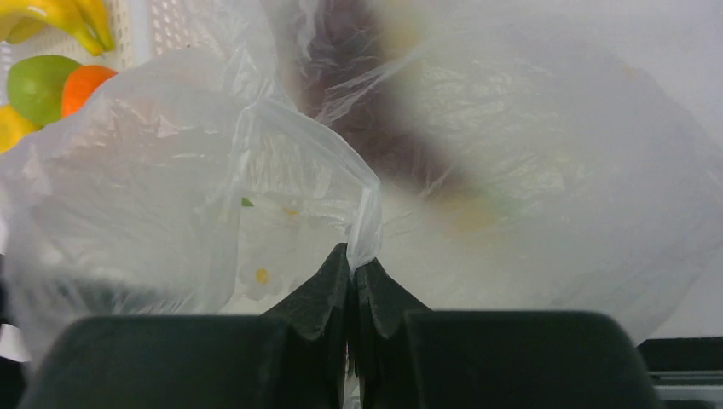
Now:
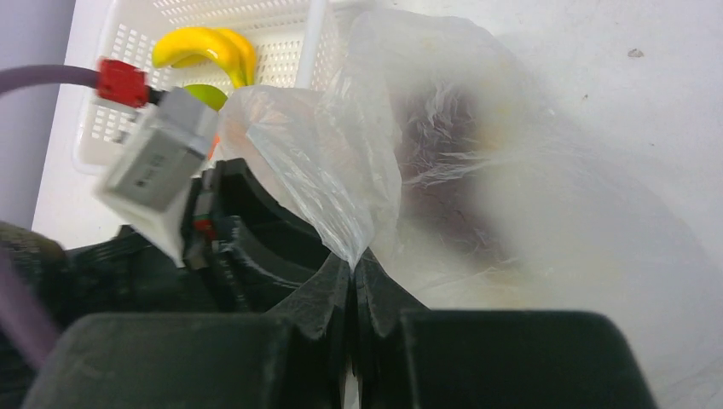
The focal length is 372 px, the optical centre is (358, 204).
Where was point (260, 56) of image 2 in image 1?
[110, 3]
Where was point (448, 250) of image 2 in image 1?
[384, 186]
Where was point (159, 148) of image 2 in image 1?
moved
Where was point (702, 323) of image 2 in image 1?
[677, 200]
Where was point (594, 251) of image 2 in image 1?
[547, 147]
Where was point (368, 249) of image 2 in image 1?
moved
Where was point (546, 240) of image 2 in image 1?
[491, 147]
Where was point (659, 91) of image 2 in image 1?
out of view
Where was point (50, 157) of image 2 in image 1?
out of view
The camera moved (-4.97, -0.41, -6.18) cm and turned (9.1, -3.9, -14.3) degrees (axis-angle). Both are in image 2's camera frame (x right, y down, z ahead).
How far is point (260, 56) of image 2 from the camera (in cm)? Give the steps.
Match in image 1: (110, 3)
Lens distortion: small
Without the rotation = (110, 3) rotated by (-9.1, 3.9, 14.3) degrees = (205, 34)
Disparity in x = 205 - 260 = -55 px
Pixels from centre = 205 - 358 = -153 px
Depth = (focal length * move right - pixels from centre * move ahead) / disparity = (372 * (-4.97) - (-153) * (-6.18)) / (-55) = (-1848.84 - 945.54) / (-55) = -2794.38 / (-55) = 50.8 cm
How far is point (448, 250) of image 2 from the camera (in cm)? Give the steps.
Match in image 1: (384, 186)
Lens distortion: small
Without the rotation = (384, 186) rotated by (-9.1, 3.9, 14.3) degrees = (406, 255)
Disparity in x = 406 - 448 = -42 px
Pixels from centre = 406 - 358 = 48 px
Depth = (focal length * move right - pixels from centre * move ahead) / disparity = (372 * (-4.97) - 48 * (-6.18)) / (-42) = (-1848.84 - (-296.64)) / (-42) = -1552.2 / (-42) = 37.0 cm
